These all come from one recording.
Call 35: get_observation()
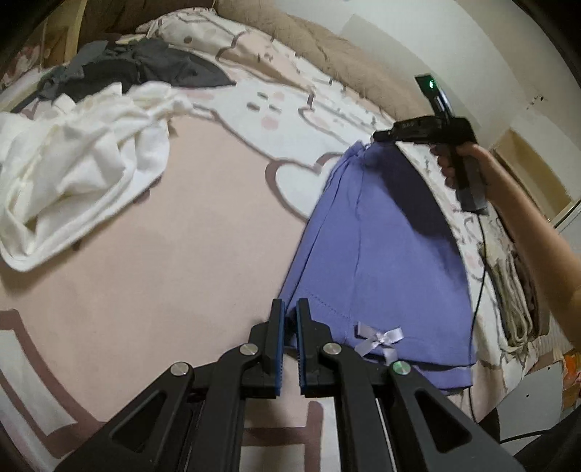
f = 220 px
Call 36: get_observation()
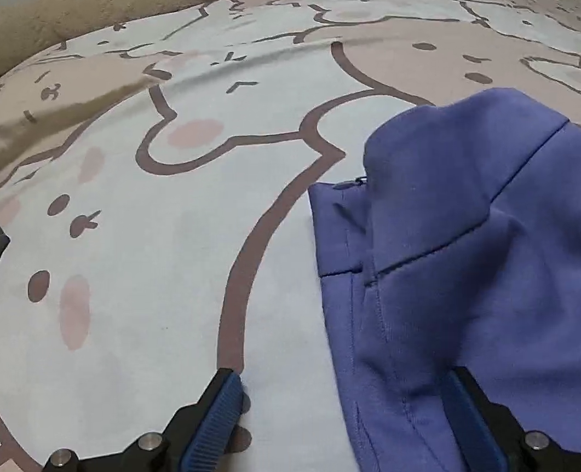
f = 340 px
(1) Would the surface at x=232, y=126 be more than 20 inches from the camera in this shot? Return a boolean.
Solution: False
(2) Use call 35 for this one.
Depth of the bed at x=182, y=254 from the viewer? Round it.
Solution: 5 inches.
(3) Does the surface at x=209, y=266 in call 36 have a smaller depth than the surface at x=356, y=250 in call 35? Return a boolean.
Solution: True
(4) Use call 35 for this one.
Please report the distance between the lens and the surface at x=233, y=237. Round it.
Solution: 6 inches.
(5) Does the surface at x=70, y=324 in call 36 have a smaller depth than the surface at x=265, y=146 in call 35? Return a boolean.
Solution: True
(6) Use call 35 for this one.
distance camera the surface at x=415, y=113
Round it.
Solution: 31 inches.
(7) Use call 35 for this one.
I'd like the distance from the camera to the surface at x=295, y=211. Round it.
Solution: 8 inches.
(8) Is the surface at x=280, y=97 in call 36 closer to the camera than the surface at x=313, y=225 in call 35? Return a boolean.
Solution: False
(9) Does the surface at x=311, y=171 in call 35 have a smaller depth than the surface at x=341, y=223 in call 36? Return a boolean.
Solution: False
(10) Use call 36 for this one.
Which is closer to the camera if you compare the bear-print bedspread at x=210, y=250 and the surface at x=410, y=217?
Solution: The surface at x=410, y=217.
